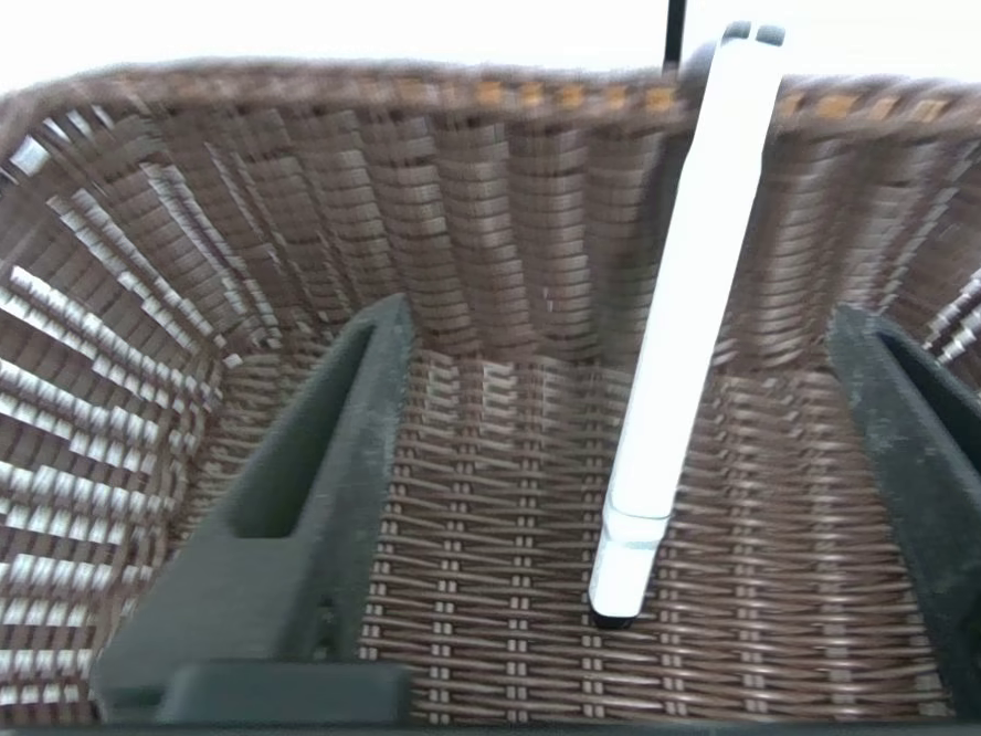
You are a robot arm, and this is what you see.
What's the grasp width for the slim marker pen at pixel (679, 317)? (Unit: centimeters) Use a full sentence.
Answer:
Width-wise, the slim marker pen at pixel (679, 317) comes in at 1.6cm.
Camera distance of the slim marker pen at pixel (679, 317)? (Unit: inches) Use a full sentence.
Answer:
The depth of the slim marker pen at pixel (679, 317) is 6.4in.
